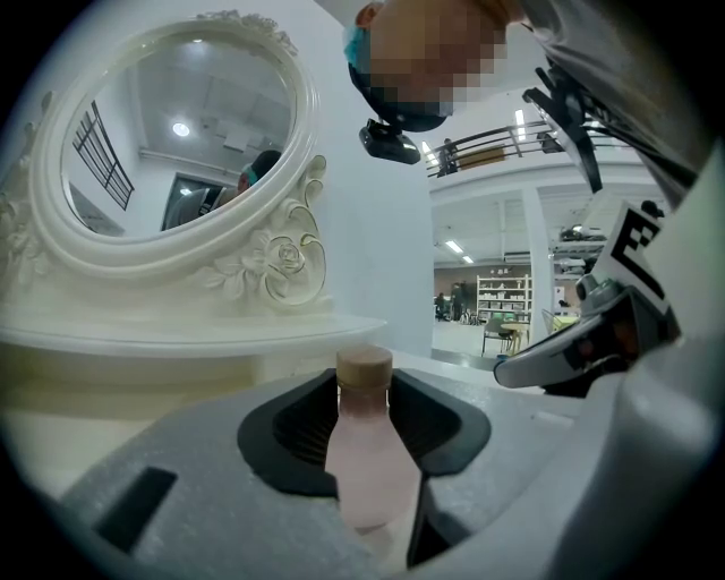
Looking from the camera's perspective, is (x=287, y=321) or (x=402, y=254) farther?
(x=402, y=254)

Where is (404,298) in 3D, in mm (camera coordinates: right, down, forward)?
(156, 42, 618)

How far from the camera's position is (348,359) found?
0.088 meters

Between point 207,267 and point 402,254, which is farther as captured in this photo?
point 402,254

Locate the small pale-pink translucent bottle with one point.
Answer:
(369,465)

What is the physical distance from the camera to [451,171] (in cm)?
280.2

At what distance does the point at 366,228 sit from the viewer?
0.457 meters

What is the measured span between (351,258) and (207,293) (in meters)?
0.306

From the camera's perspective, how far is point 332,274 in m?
0.375

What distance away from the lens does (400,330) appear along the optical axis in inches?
23.25

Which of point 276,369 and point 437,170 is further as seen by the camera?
point 437,170

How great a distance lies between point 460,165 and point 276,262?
3.929 m

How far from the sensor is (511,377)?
12.6 centimetres

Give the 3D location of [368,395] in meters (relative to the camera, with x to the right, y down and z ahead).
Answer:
(0.003, 0.061, 0.086)

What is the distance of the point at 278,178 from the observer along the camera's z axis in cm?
24.1

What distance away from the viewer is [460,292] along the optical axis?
4.834 metres

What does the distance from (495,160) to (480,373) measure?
374.3 centimetres

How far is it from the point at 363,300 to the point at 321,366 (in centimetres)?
27.7
